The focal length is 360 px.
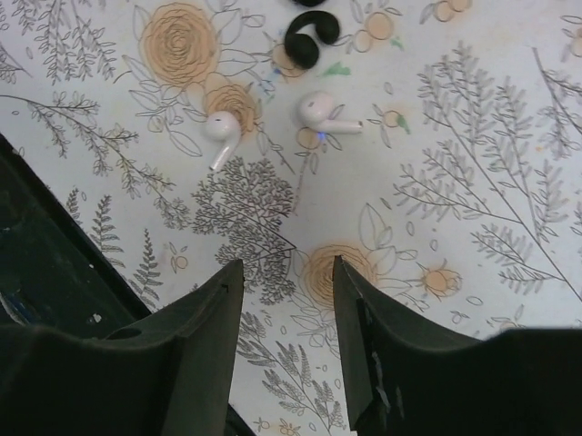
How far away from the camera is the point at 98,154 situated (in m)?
0.198

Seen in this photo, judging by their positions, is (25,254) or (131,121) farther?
(25,254)

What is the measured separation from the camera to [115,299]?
0.222 meters

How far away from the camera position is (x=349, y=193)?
187 millimetres

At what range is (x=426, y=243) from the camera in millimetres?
189

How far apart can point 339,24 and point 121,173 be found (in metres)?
0.139

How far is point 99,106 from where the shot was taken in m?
0.192

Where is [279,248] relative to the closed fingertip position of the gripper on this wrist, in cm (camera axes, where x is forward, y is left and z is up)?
(5.0, 0.5, 0.4)

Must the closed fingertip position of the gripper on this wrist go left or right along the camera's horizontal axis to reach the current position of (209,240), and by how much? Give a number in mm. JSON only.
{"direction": "left", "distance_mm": 45}

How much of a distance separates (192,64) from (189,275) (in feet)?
0.381

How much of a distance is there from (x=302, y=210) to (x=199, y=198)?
2.25 inches

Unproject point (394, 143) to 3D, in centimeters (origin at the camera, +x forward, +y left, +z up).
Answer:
(17.9, -5.2, 4.0)

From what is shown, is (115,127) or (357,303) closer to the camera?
(357,303)

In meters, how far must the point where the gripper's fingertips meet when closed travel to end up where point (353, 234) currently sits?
0.057

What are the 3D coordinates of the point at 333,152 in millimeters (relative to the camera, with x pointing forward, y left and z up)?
(183, -21, 36)

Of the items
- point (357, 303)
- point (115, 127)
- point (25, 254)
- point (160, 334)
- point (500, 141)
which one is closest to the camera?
point (160, 334)

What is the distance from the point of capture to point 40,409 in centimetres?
3.5

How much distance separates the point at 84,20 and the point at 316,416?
0.857 ft

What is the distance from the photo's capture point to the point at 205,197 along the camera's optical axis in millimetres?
197

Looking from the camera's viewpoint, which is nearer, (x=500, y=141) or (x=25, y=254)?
(x=500, y=141)

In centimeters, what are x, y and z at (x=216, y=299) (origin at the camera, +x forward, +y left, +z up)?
(9.9, 2.1, -2.1)

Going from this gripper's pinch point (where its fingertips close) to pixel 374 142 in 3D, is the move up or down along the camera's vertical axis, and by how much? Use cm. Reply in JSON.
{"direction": "up", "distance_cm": 5.9}

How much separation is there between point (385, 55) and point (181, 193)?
0.127 meters

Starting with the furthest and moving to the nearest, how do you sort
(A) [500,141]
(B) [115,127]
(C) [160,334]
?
(B) [115,127] → (A) [500,141] → (C) [160,334]

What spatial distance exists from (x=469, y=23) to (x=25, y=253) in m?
0.279

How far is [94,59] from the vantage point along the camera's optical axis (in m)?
0.186

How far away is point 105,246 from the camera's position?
0.211 m
